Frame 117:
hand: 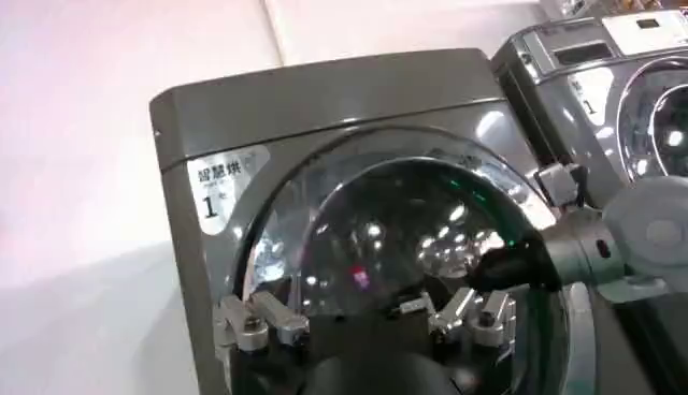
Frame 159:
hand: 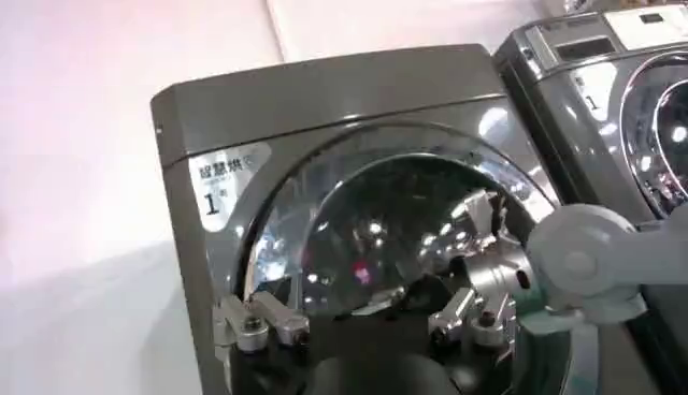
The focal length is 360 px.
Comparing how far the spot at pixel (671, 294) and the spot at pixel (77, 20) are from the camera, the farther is the spot at pixel (77, 20).
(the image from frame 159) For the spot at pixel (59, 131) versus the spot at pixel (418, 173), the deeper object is the spot at pixel (59, 131).
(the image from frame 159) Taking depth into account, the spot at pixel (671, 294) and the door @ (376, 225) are fifty-six centimetres apart.
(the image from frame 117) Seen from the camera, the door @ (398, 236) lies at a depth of fifty-seven centimetres.
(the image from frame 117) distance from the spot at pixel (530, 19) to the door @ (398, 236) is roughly two hundred eight centimetres
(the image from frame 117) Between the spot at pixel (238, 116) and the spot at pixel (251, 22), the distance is one hundred twenty-four centimetres.
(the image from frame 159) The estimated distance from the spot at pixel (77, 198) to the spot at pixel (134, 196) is seventeen centimetres.
